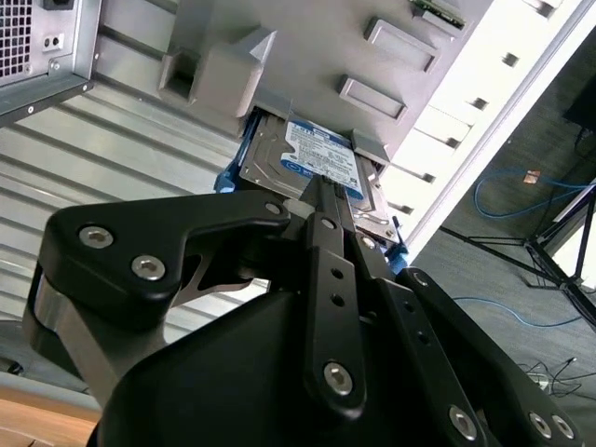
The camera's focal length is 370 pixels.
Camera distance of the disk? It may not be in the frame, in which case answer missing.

25.8 centimeters

